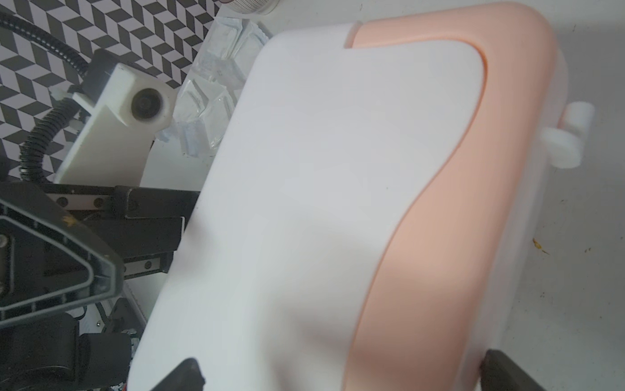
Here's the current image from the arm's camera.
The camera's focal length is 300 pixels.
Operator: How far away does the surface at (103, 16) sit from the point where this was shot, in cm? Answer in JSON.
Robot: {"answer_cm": 51}
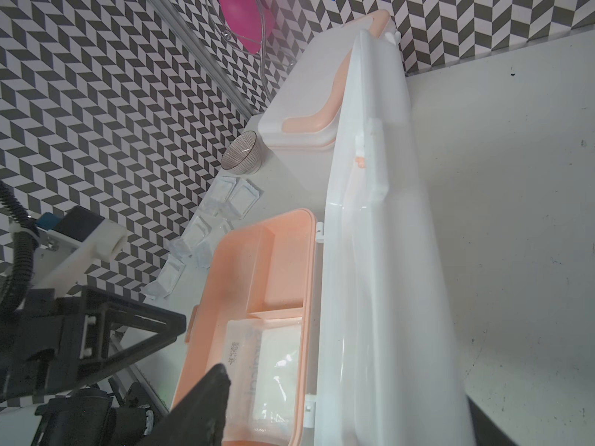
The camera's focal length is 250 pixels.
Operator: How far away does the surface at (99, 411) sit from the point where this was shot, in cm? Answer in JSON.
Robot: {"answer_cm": 35}
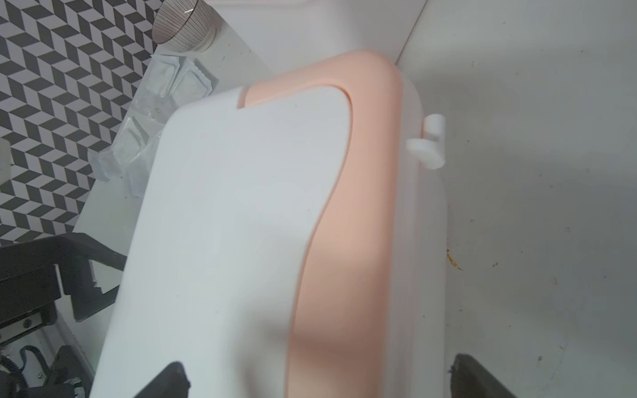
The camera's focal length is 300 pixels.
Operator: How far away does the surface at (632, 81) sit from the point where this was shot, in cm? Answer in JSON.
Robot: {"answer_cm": 22}
